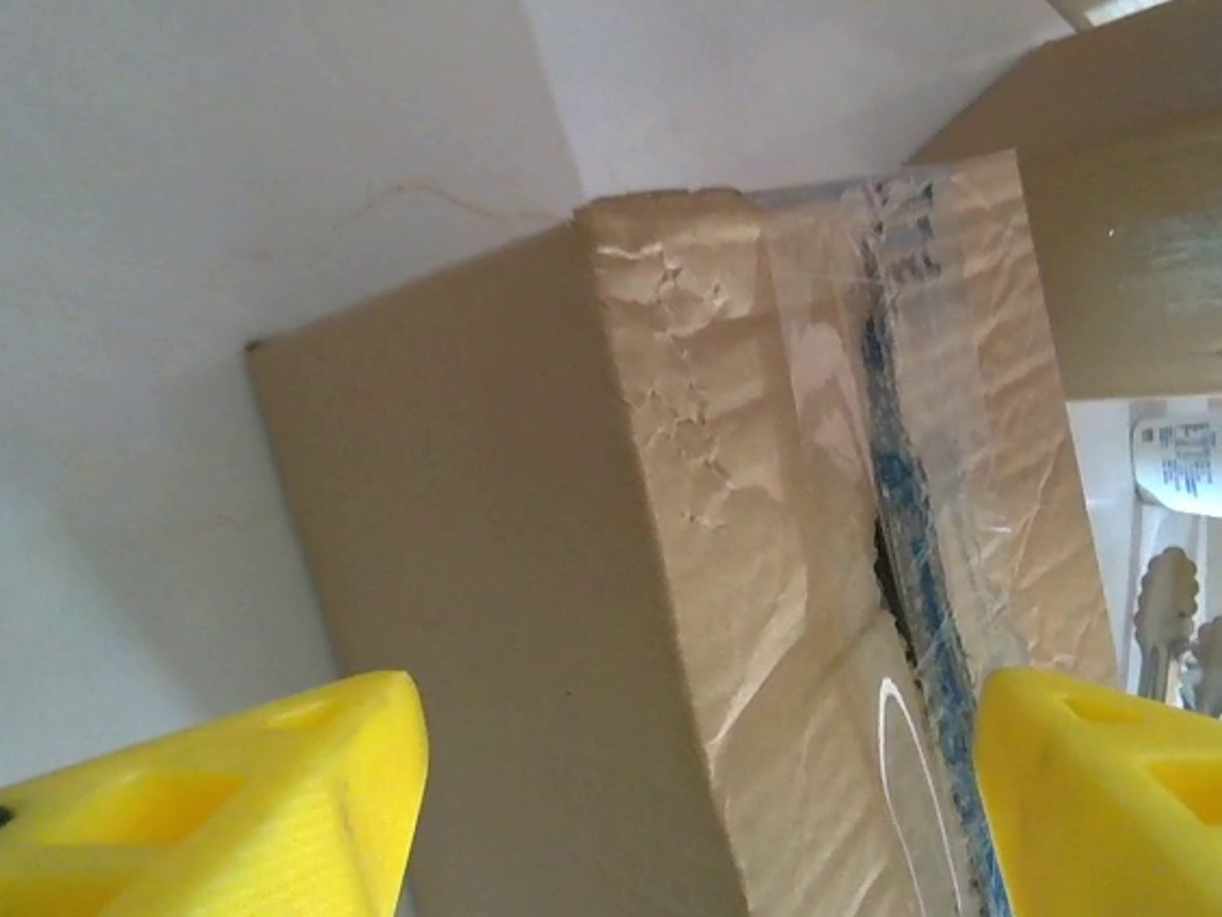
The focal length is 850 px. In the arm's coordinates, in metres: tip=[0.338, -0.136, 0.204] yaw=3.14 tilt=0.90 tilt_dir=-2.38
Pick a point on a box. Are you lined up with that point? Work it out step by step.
Box: at (1190, 137)
Going straight down, the gripper lands at: (243, 594)
Error right in the image ≈ 0.285 m
Error up in the image ≈ 0.159 m
Image right, in the arm's axes = (cos(yaw), sin(yaw)) = (cos(3.14), sin(3.14)) = (-1.000, 0.002)
Image up, in the arm's axes = (-sin(yaw), cos(yaw)) = (-0.002, -1.000)
Move = error right × image right + error up × image up = 0.285 × (-1.000, 0.002) + 0.159 × (-0.002, -1.000) = (-0.285, -0.158) m
New position = tip + move = (0.338, -0.136) + (-0.285, -0.158) = (0.053, -0.294) m
Distance to move = √((-0.285)² + (-0.158)²) = 0.326 m
Lined up (within 0.02 m)? 0.326 ≥ 0.02, so no
